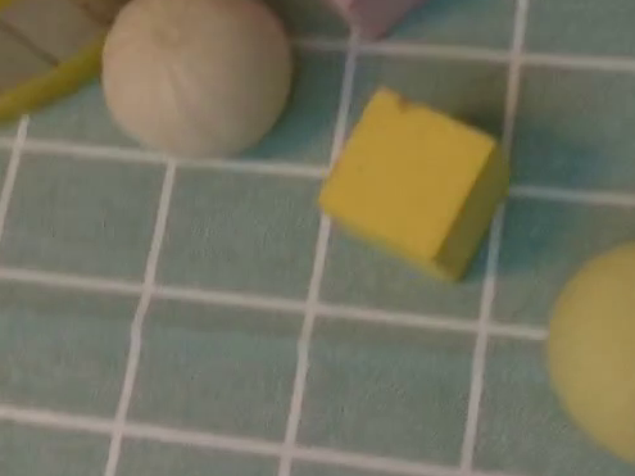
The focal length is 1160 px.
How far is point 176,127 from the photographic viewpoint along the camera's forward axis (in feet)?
1.04

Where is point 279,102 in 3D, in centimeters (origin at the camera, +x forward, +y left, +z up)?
(32.9, 1.1, 3.8)

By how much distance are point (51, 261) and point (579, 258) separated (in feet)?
0.50

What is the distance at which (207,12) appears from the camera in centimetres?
31.5

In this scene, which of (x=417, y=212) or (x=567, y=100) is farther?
(x=567, y=100)

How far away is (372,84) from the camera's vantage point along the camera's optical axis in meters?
0.34

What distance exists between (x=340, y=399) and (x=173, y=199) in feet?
0.26

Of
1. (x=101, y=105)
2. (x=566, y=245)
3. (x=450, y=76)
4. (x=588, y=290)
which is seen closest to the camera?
(x=588, y=290)

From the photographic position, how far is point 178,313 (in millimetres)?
334

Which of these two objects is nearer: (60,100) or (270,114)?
(270,114)

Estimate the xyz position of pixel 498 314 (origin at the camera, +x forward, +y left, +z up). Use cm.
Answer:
(30.7, -4.8, -2.1)

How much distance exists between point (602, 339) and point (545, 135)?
7.5 cm

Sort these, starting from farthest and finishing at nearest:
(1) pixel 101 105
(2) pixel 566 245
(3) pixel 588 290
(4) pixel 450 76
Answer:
(1) pixel 101 105 → (4) pixel 450 76 → (2) pixel 566 245 → (3) pixel 588 290

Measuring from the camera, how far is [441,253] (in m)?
0.29

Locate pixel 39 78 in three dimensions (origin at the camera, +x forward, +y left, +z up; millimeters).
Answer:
(350, 79, 46)

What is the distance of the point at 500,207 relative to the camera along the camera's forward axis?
0.32 meters

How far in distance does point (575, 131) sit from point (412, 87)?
49mm

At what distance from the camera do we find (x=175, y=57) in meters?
0.31

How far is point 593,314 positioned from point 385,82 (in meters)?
0.10

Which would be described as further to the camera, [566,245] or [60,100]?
[60,100]

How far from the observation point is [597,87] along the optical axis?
1.037 feet

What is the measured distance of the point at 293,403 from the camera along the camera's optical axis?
31.8 centimetres
